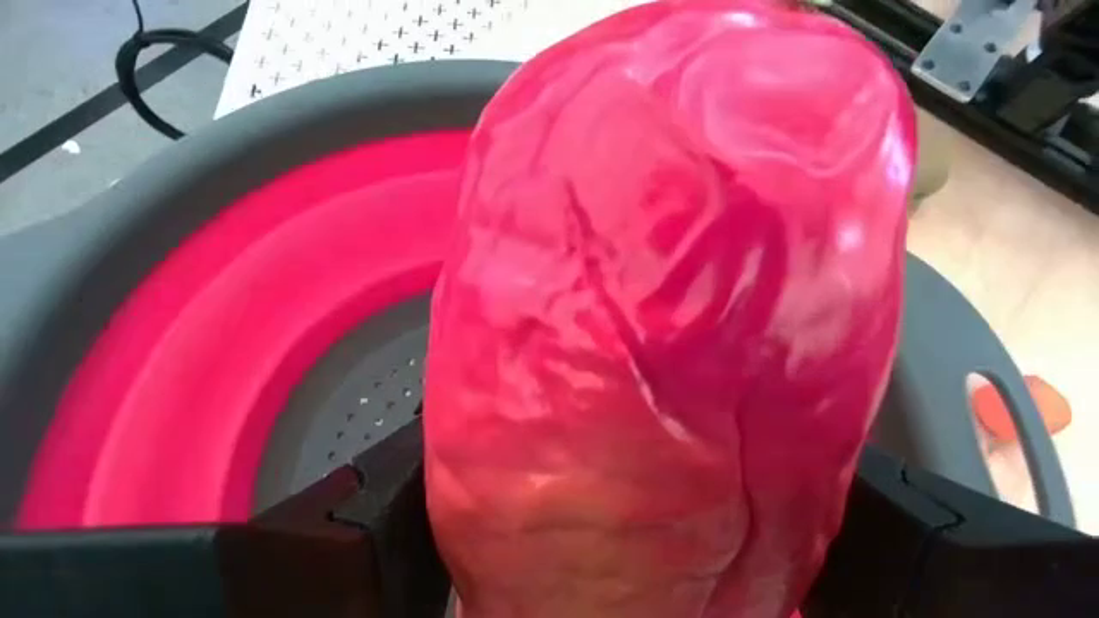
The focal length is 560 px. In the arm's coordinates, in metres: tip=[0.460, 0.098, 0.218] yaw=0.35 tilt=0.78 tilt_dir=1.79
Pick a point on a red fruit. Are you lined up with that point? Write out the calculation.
Red fruit: pixel (677, 294)
Spot straight below the gripper: (605, 411)
Error right in the image ~ -0.004 m
Error up in the image ~ -0.001 m
Image right, in the arm's axes = (cos(yaw), sin(yaw)) = (cos(0.35), sin(0.35)) = (0.939, 0.343)
Image up, in the arm's axes = (-sin(yaw), cos(yaw)) = (-0.343, 0.939)
Move = error right * image right + error up * image up = -0.004 * (0.939, 0.343) + (-0.001) * (-0.343, 0.939) = (-0.003, -0.002) m
Target = tip + move = (0.460, 0.098) + (-0.003, -0.002) = (0.457, 0.096) m
Length of the move = sqrt((-0.003)**2 + (-0.002)**2) = 0.004 m
Lined up (within 0.02 m)? 0.004 < 0.02, so yes
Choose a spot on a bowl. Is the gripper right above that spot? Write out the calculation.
Bowl: pixel (205, 327)
Spot straight below the gripper: (605, 411)
Error right in the image ~ -0.096 m
Error up in the image ~ 0.026 m
Image right, in the arm's axes = (cos(yaw), sin(yaw)) = (cos(0.35), sin(0.35)) = (0.939, 0.343)
Image up, in the arm's axes = (-sin(yaw), cos(yaw)) = (-0.343, 0.939)
Move = error right * image right + error up * image up = -0.096 * (0.939, 0.343) + 0.026 * (-0.343, 0.939) = (-0.099, -0.009) m
Target = tip + move = (0.460, 0.098) + (-0.099, -0.009) = (0.361, 0.089) m
Length of the move = sqrt((-0.099)**2 + (-0.009)**2) = 0.099 m
Lined up (within 0.02 m)? 0.099 >= 0.02, so no
